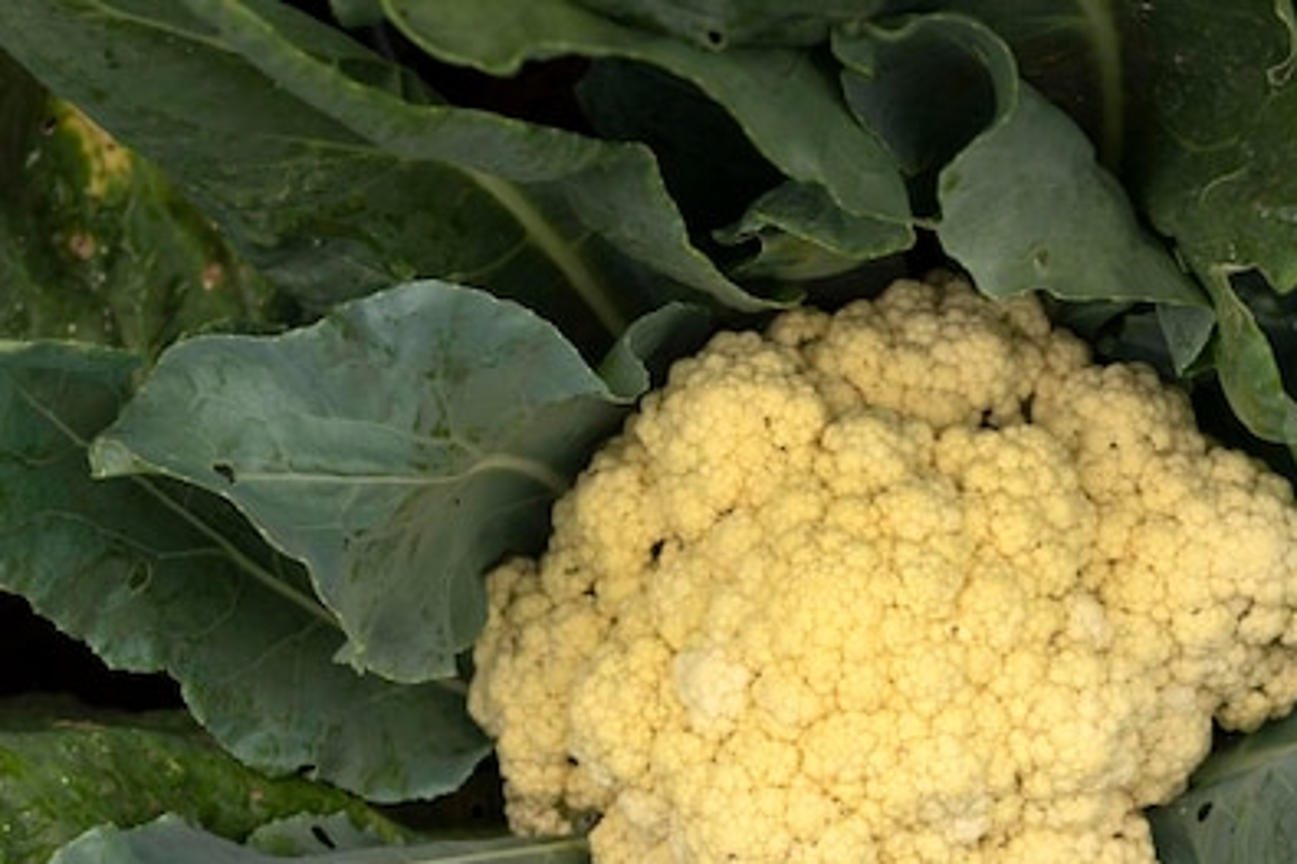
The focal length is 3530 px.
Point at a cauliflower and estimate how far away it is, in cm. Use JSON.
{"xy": [891, 661], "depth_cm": 75.8}
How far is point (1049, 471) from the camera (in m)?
0.782
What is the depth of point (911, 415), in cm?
79.2
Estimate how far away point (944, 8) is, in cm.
73.6
